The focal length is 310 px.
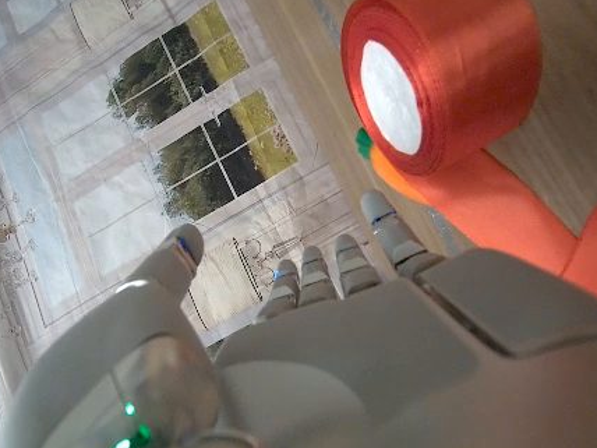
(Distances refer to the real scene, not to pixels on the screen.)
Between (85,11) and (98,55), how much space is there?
10.0cm

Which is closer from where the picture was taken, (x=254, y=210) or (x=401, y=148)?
(x=401, y=148)

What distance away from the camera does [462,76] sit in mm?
140

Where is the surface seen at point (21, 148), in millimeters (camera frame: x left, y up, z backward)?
(568, 144, -550)

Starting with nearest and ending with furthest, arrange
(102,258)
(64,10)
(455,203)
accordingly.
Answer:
(455,203)
(102,258)
(64,10)

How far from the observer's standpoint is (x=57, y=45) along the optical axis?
57.7cm

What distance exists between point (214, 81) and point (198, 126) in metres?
0.083

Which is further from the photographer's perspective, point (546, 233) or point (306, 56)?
point (306, 56)

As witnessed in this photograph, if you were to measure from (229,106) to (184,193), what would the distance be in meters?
0.169

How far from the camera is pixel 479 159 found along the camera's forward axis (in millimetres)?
197

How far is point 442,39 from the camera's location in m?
0.136

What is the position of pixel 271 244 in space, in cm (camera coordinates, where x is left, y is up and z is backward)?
(5.1, -3.3, -53.5)

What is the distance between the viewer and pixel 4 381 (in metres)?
0.482

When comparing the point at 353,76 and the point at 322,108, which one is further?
the point at 322,108

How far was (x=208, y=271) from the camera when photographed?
0.523 m

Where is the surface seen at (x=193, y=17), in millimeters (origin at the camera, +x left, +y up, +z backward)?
(208, 370, -582)

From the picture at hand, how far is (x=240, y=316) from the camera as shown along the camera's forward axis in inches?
20.28

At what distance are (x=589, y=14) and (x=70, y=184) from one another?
2.235ft

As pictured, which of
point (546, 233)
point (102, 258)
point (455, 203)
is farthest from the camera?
point (102, 258)

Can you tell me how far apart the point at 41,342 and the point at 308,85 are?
0.630 meters

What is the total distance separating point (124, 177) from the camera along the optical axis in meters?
0.541

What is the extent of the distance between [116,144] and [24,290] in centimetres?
31.8

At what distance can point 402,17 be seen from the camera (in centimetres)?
14.0
